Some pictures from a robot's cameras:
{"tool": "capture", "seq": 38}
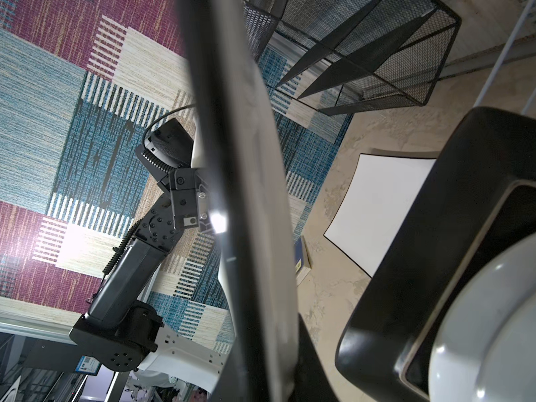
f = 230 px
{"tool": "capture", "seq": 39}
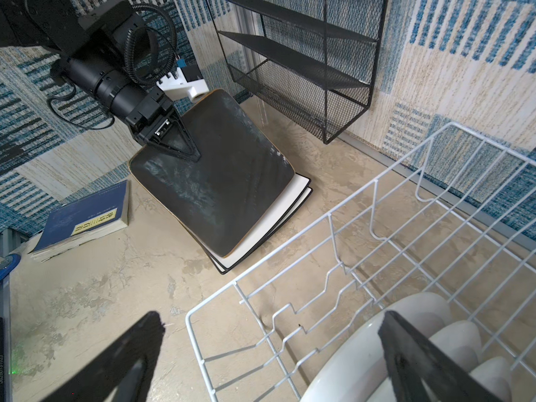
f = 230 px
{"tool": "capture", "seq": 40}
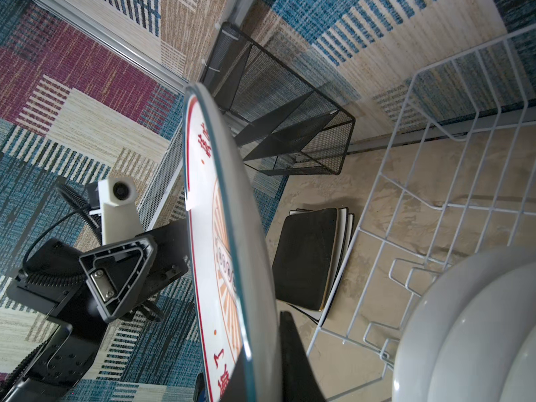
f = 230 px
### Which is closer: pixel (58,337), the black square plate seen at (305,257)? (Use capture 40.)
That would be pixel (58,337).

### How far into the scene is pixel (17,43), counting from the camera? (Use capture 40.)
I'd estimate 55.2 cm.

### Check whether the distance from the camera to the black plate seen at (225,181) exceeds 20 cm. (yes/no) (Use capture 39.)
Yes.

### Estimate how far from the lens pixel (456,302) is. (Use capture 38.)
Around 13.0 cm.

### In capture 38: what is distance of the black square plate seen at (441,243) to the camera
Looks like 13.8 cm.

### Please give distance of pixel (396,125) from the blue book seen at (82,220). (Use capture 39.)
Approximately 67.7 cm.

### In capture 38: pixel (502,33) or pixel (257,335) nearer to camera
Should be pixel (257,335).

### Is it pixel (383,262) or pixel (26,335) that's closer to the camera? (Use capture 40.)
Pretty sure it's pixel (383,262).

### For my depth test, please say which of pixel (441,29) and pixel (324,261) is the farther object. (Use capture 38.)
Pixel (324,261) is the farther one.

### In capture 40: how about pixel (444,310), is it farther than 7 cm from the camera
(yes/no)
Yes.

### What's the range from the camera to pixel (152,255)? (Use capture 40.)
Close to 20.5 cm.

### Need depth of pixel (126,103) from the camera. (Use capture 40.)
Pixel (126,103) sits about 65.5 cm away.

